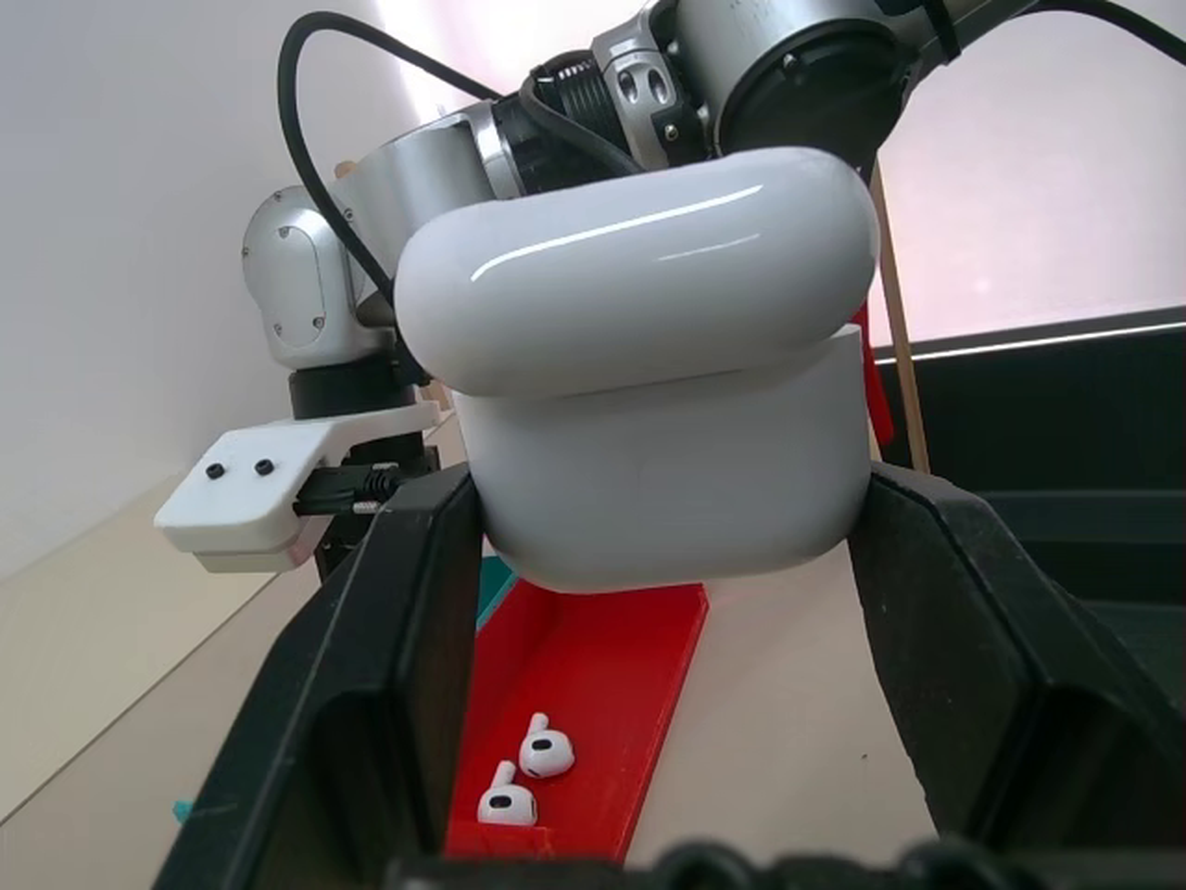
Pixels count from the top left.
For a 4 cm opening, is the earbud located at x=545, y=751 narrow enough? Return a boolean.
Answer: True
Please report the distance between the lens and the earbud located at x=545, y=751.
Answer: Approx. 24.0 cm.
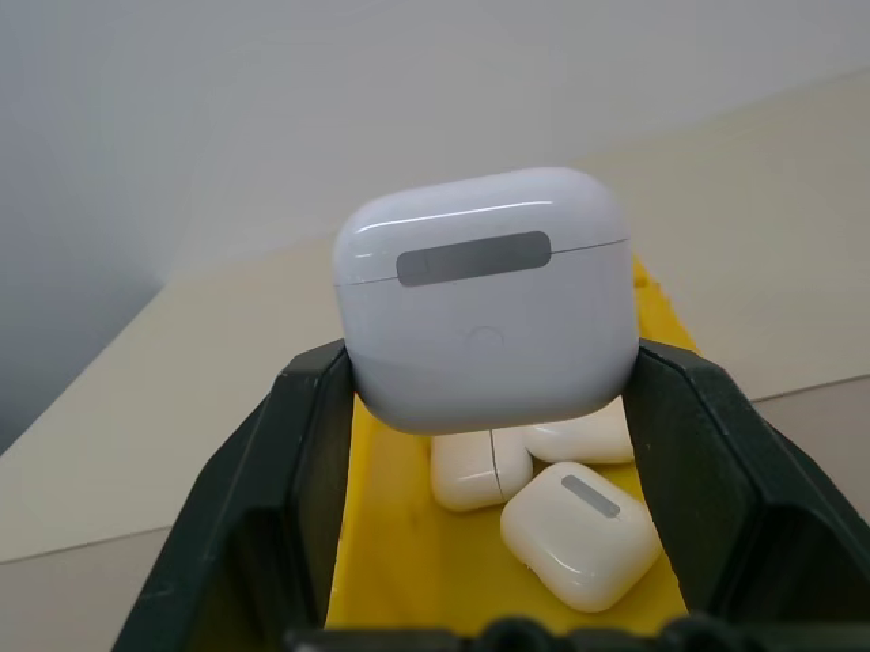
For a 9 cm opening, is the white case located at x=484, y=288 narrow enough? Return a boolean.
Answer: True
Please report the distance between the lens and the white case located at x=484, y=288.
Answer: Approx. 8.4 cm.
